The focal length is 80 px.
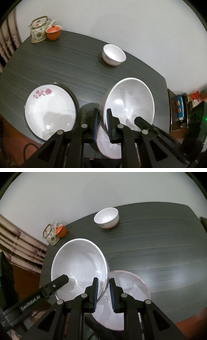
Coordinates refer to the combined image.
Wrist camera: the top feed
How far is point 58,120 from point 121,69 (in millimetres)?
337

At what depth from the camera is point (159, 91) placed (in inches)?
16.83

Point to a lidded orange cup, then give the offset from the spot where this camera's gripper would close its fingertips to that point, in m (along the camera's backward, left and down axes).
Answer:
(53, 32), offset (-0.119, 0.235, -0.307)

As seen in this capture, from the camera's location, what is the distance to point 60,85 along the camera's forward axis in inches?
9.07

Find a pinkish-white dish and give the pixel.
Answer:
(107, 145)

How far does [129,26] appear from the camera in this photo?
11.97 inches

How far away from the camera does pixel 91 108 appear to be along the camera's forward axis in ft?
0.825

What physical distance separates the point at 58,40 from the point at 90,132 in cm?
45.0

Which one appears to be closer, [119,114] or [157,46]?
[119,114]

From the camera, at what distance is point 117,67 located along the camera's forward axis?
36.3cm

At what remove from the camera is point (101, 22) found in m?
0.312

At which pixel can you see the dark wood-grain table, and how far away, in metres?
[64, 64], 0.278 metres

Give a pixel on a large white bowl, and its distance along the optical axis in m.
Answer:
(129, 98), 0.159 m

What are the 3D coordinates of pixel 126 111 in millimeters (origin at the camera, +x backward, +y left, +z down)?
(-161, -50, 48)

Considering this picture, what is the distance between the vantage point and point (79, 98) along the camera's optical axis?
0.824 ft

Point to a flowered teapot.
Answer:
(38, 29)

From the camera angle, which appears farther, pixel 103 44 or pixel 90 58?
pixel 103 44

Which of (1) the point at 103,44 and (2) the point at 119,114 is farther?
(1) the point at 103,44

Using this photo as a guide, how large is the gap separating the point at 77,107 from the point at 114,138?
0.187 meters

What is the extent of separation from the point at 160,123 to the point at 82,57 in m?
0.529

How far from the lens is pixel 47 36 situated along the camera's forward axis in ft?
0.931

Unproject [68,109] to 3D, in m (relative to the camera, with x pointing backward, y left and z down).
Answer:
(-0.206, 0.097, 0.057)

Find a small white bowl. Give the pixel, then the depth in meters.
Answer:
[114, 55], 0.354 meters
